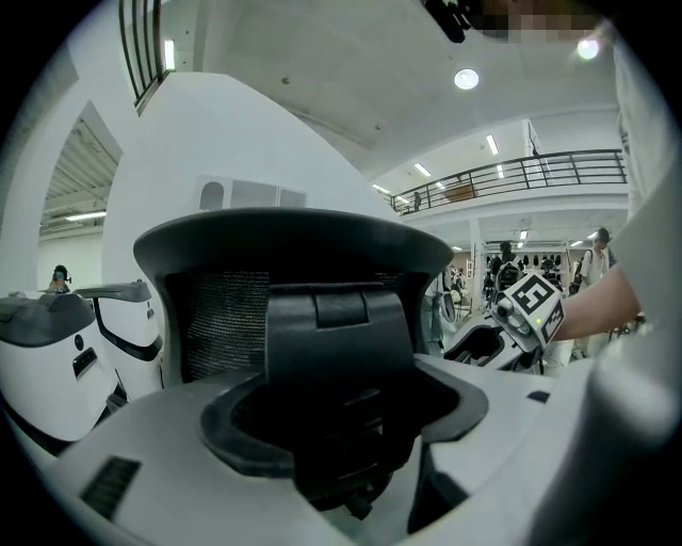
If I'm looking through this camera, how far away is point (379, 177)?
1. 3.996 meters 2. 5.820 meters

2

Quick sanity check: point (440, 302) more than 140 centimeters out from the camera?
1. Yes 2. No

1

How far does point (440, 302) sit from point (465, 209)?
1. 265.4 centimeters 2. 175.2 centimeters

1

